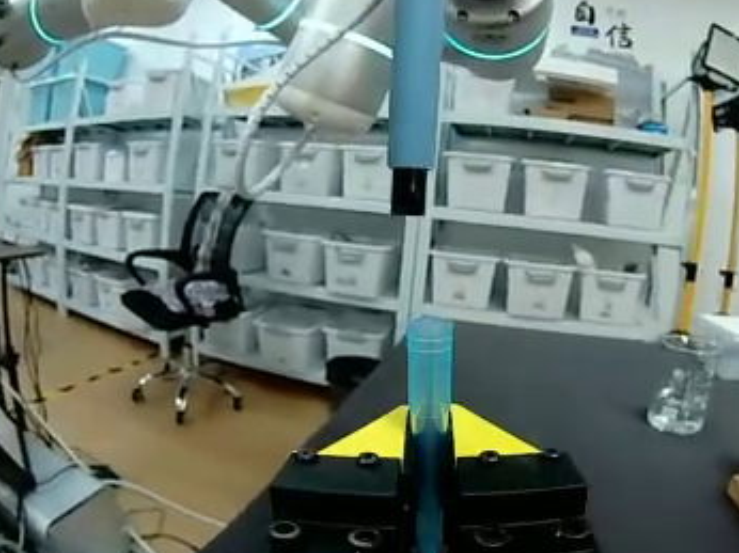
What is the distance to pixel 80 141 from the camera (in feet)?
9.258

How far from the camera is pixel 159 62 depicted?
2821mm

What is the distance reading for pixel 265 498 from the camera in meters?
0.243

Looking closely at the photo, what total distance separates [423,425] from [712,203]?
253.0 cm

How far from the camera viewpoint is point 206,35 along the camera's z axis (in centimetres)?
269.8

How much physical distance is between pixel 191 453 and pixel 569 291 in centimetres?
167.0

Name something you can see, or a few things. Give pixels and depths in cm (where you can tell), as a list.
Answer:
- pipette shaft (423, 28): 8.7 cm
- glass beaker (680, 381)

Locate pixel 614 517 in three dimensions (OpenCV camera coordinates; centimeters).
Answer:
(14.5, 15.5, 22.2)

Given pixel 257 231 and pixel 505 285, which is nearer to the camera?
pixel 505 285

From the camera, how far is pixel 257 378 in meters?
2.285

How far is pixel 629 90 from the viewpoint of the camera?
1.966m

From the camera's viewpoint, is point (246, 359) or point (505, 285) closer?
point (505, 285)

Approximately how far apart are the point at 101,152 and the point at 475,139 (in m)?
2.371

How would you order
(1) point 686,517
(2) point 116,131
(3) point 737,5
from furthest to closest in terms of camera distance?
(2) point 116,131
(3) point 737,5
(1) point 686,517

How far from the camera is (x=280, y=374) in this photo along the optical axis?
2.363 meters

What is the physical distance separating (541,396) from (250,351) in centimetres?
199.3

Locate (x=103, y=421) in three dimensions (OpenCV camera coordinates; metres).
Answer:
(-1.119, 0.608, 1.570)

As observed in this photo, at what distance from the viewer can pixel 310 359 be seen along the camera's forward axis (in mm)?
2103
